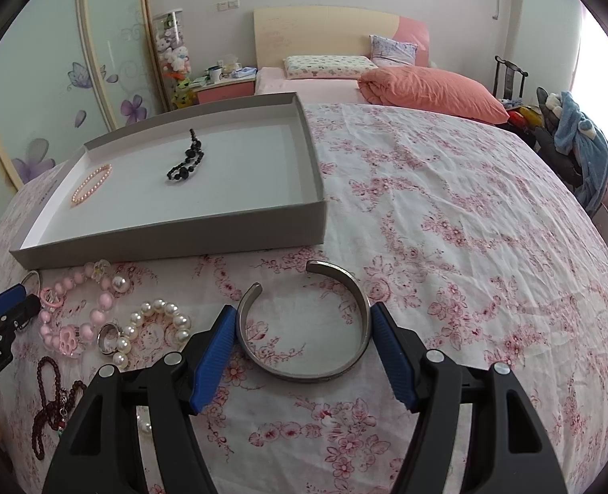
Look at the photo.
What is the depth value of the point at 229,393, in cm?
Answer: 9.9 cm
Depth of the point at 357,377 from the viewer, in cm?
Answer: 10.4 cm
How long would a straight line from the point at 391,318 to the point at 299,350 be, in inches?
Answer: 1.8 in
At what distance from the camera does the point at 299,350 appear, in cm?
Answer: 11.3 cm
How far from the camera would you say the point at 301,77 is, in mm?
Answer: 1343 mm
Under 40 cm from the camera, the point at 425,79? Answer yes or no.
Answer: no
